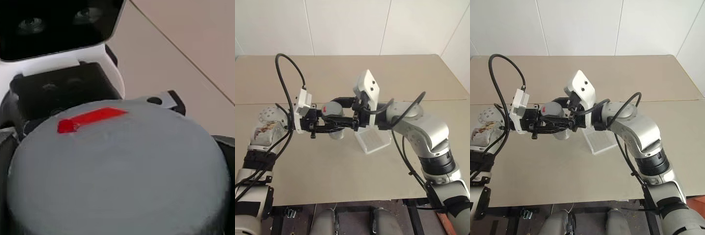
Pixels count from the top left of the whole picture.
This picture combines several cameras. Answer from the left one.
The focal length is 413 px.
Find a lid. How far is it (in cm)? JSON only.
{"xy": [116, 186], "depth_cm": 8.1}
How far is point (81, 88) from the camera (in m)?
0.15
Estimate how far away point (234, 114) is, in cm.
41.4
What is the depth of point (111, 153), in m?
0.09
